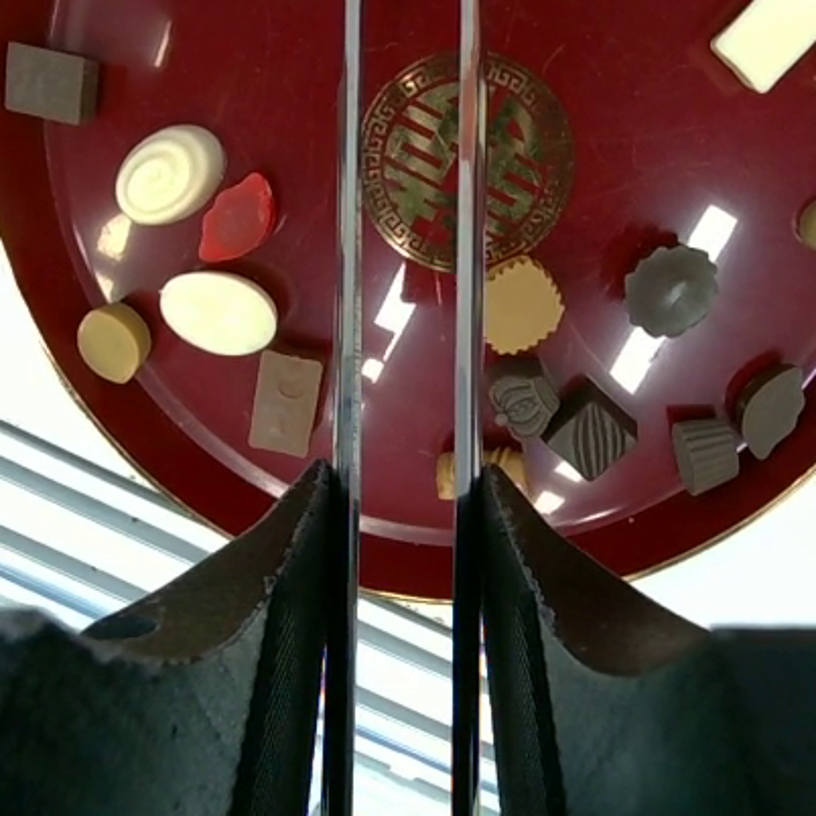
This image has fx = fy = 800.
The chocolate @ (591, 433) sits 27cm from the camera.
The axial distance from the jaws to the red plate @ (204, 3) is 17cm.
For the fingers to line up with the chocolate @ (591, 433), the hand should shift 6cm to the right.
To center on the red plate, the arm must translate left.
